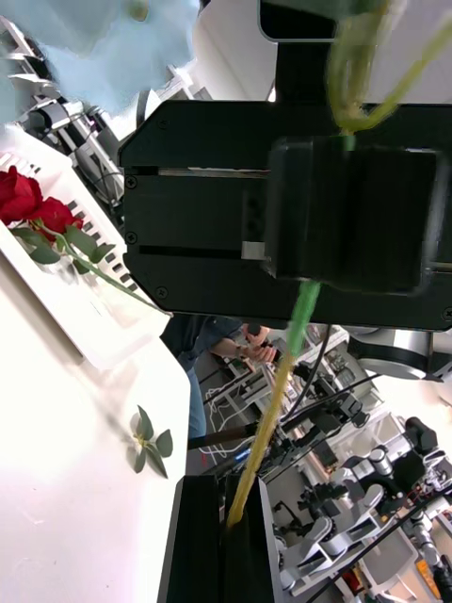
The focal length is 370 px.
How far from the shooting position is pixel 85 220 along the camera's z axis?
0.74m

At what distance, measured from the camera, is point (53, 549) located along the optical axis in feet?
1.00

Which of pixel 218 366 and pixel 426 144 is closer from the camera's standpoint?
pixel 426 144

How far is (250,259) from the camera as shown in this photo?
0.377ft

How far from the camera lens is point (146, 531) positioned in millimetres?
431

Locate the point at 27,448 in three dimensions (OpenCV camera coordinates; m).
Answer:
(-0.187, 0.140, 0.349)

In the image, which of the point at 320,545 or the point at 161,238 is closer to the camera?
the point at 161,238

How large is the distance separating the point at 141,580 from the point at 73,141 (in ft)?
17.02

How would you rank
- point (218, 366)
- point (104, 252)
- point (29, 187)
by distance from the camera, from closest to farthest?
point (29, 187) < point (104, 252) < point (218, 366)

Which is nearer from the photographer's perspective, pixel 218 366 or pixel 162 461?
pixel 162 461

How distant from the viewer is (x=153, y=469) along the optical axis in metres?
0.53

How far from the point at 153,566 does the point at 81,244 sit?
0.49 meters

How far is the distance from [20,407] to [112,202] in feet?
11.90

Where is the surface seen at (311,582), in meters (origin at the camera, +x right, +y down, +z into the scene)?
(0.630, 2.031, 2.636)

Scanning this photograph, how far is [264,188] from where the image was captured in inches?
4.31

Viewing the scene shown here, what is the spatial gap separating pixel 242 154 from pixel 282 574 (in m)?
2.46

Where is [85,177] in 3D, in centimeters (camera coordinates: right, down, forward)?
(-139.2, -124.9, 369.1)

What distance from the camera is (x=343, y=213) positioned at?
0.07 m

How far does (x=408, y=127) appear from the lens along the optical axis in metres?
0.10

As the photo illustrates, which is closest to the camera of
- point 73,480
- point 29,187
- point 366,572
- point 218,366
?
point 73,480

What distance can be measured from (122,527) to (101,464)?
7.3 cm

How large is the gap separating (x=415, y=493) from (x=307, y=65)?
2.44 metres

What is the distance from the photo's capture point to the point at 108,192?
347.1 centimetres
